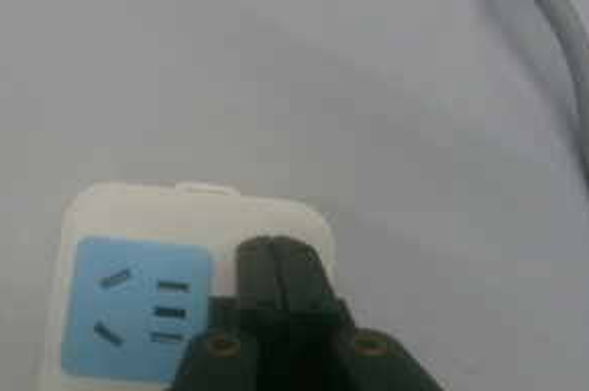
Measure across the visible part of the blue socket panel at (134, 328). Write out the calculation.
Actual span ≈ 3.4 cm
Opposite edges: (129, 379), (144, 241)
Span in the image = √((144 - 129)² + (379 - 241)²) = 139 px
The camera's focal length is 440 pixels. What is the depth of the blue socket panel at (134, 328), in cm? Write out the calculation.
Distance from the camera = focal length · actual span / span in the image = 440 · 3.4 / 139 = 10.8 cm
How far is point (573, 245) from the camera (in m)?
0.151
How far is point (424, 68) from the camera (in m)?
0.157
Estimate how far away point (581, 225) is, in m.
0.152
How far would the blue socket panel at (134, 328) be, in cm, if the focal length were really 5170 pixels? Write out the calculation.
Distance from the camera = focal length · actual span / span in the image = 5170 · 3.4 / 139 = 126.5 cm
